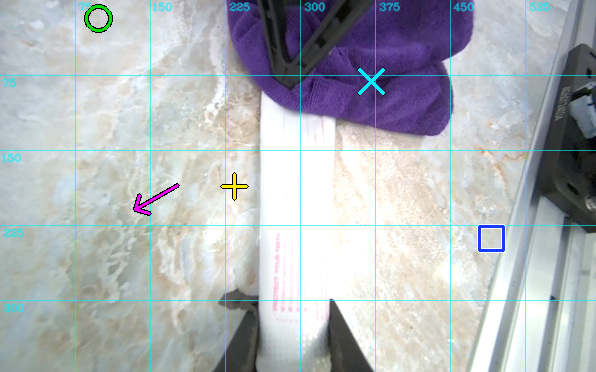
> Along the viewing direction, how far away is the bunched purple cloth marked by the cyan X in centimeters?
13 centimeters
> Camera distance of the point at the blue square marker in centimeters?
14 centimeters
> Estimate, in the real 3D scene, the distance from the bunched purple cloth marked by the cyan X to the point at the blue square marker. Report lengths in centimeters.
13 centimeters
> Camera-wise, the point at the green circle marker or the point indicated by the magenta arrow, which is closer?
the point indicated by the magenta arrow
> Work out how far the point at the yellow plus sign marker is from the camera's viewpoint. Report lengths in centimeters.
11 centimeters
